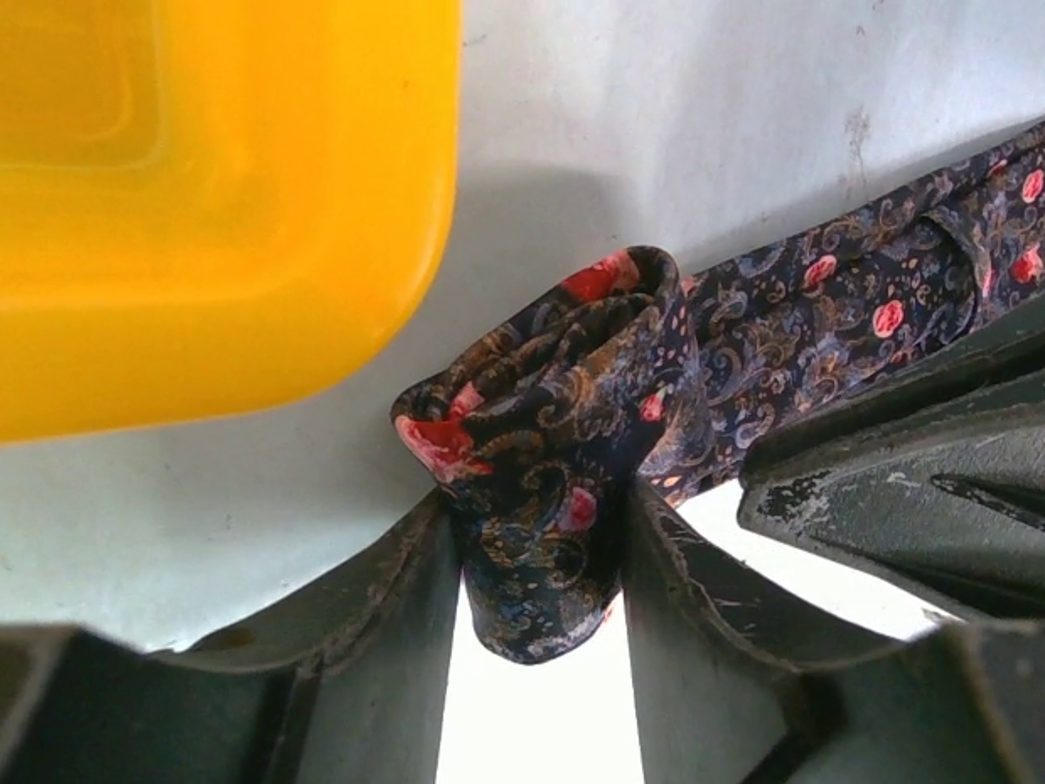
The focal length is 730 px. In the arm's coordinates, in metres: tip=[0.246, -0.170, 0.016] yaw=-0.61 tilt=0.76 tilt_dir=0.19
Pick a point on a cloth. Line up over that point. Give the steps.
Cloth: pixel (649, 366)
Where the gripper would land: (530, 492)
Gap right in the image ≈ 0.012 m
Gap up in the image ≈ 0.029 m
Image right, in the arm's axes = (cos(yaw), sin(yaw)) = (cos(-0.61), sin(-0.61)) = (0.820, -0.573)
Image up, in the arm's axes = (-sin(yaw), cos(yaw)) = (0.573, 0.820)
Move = gap right · image right + gap up · image up = 0.012 · (0.820, -0.573) + 0.029 · (0.573, 0.820) = (0.026, 0.017) m
Target = tip + move = (0.246, -0.170) + (0.026, 0.017) = (0.272, -0.153) m
Length of the move = √(0.026² + 0.017²) = 0.031 m
Lined up to begin with (within 0.02 m)? 0.031 ≥ 0.02, so no
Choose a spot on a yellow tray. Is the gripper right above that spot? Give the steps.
Yellow tray: pixel (137, 177)
Where the gripper would land: (530, 492)
Gap right in the image ≈ -0.061 m
Gap up in the image ≈ 0.063 m
Image right, in the arm's axes = (cos(yaw), sin(yaw)) = (cos(-0.61), sin(-0.61)) = (0.820, -0.573)
Image up, in the arm's axes = (-sin(yaw), cos(yaw)) = (0.573, 0.820)
Move = gap right · image right + gap up · image up = -0.061 · (0.820, -0.573) + 0.063 · (0.573, 0.820) = (-0.014, 0.087) m
Target = tip + move = (0.246, -0.170) + (-0.014, 0.087) = (0.232, -0.083) m
Length of the move = √((-0.014)² + 0.087²) = 0.088 m
Lined up (within 0.02 m)? 0.088 ≥ 0.02, so no
